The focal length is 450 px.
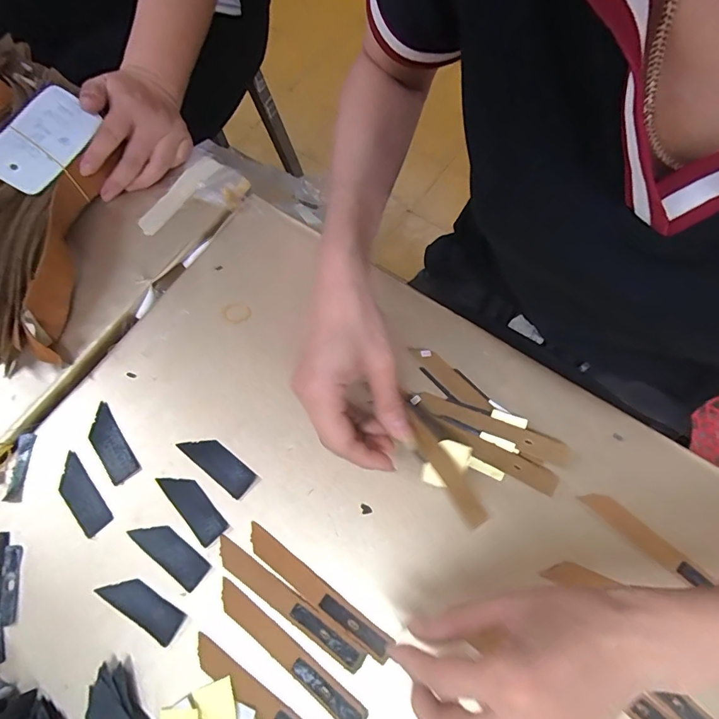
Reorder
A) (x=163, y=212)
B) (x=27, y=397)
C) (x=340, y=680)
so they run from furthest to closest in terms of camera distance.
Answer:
(x=163, y=212)
(x=27, y=397)
(x=340, y=680)

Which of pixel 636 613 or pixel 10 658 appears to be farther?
pixel 10 658

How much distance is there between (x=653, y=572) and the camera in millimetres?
320

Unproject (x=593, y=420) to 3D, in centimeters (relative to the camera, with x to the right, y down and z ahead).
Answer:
(18.5, 4.8, 35.9)

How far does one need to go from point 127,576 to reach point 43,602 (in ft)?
0.207

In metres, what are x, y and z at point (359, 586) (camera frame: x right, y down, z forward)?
(0.000, 0.161, 0.321)

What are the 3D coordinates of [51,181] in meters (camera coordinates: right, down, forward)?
(-0.268, -0.155, 0.394)

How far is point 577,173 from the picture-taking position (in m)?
0.219

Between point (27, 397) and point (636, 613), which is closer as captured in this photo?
point (636, 613)

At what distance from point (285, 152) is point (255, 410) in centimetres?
85.6

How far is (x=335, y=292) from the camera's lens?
0.297 metres

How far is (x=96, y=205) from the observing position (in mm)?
443

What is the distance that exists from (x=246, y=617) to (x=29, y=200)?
38.2 cm

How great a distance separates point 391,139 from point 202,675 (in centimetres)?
41.2

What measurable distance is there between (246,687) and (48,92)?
0.506 metres

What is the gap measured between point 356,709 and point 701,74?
0.379m

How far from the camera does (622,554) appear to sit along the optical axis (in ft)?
1.069

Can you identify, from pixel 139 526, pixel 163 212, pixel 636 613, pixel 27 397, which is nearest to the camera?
pixel 636 613

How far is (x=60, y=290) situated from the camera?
40.2 cm

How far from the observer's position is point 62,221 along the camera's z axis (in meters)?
0.415

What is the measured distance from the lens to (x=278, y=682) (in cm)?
30.5

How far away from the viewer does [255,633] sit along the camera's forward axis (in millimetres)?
315

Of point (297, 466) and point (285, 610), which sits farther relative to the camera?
point (297, 466)
